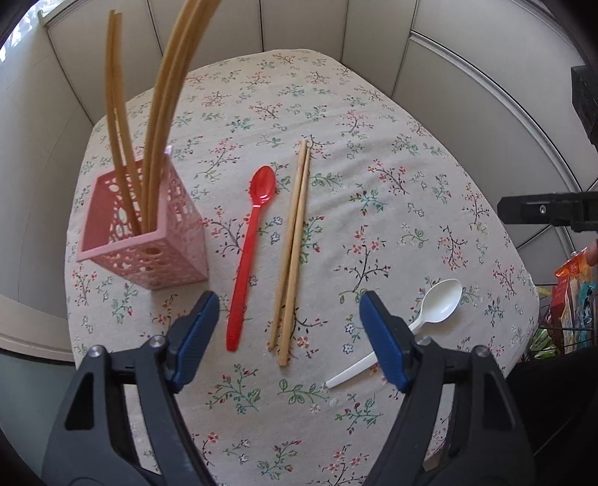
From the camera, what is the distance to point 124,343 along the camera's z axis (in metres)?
0.163

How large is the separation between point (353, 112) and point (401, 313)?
29.0 cm

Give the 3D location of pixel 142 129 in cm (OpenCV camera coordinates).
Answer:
(-24.9, -17.9, 30.5)

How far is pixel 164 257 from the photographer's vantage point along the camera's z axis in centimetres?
13.5

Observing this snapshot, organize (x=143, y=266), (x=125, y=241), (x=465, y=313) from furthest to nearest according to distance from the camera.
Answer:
(x=465, y=313)
(x=143, y=266)
(x=125, y=241)

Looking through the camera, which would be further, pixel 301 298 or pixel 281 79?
pixel 281 79

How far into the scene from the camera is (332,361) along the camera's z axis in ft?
0.549

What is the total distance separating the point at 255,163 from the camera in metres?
0.257

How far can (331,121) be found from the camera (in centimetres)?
29.8

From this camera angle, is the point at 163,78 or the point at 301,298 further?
the point at 301,298

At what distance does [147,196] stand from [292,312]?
0.464 feet

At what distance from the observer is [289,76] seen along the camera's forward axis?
36.4 centimetres

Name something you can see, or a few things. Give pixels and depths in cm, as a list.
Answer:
- loose chopsticks [293,254]: 20.3 cm

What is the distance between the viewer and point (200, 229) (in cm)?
20.7

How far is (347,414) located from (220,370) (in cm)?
11.4

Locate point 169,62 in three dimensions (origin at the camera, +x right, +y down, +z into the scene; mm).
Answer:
(-64, -93, 85)

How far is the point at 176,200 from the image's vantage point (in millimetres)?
149

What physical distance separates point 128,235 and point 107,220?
32mm
